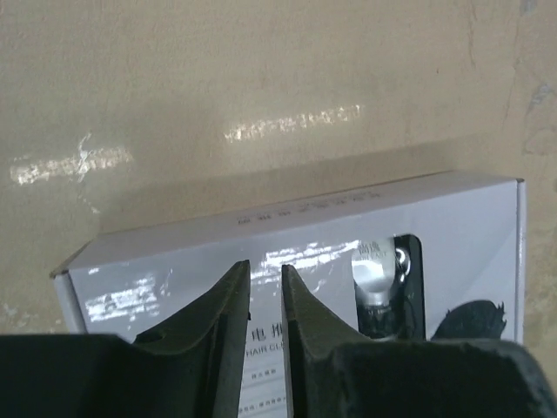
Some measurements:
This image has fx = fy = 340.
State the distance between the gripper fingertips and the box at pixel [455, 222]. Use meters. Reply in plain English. approx 0.126 m
